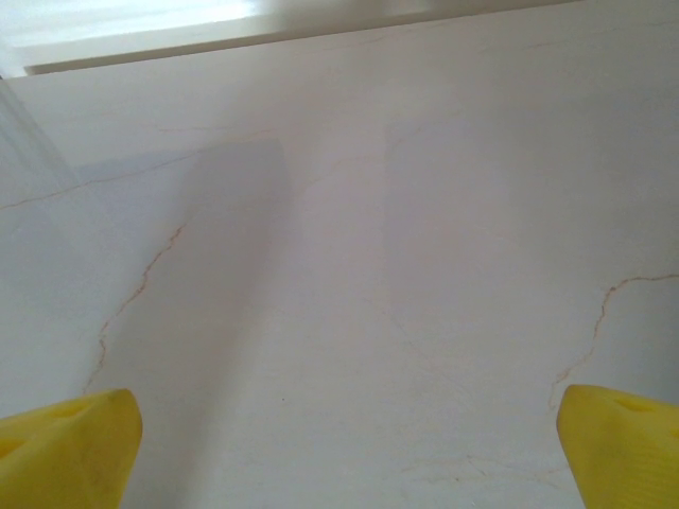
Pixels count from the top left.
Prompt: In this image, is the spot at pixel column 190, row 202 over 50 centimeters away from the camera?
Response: No.

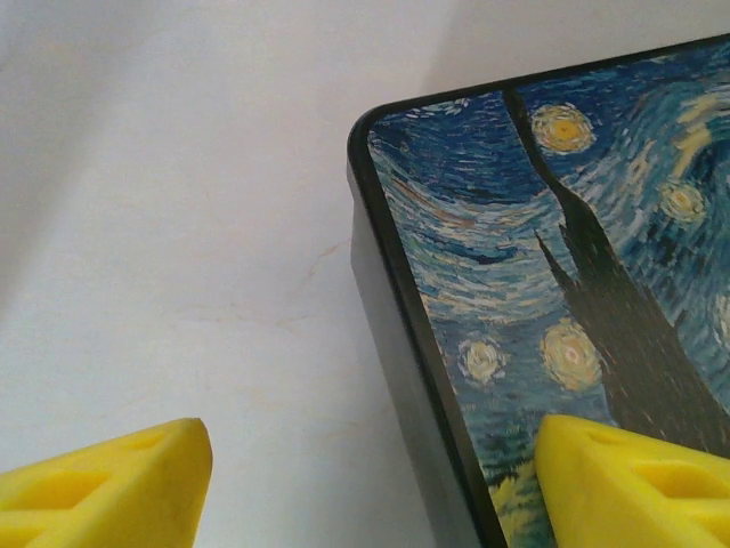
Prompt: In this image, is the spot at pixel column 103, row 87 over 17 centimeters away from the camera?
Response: Yes.

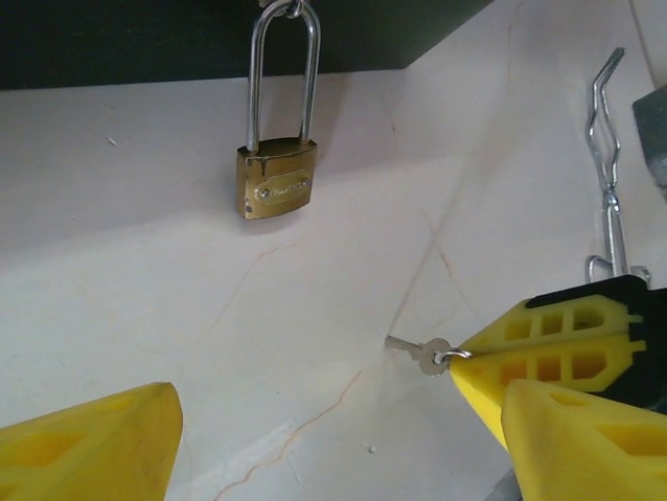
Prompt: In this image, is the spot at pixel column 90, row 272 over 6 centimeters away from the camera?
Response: Yes.

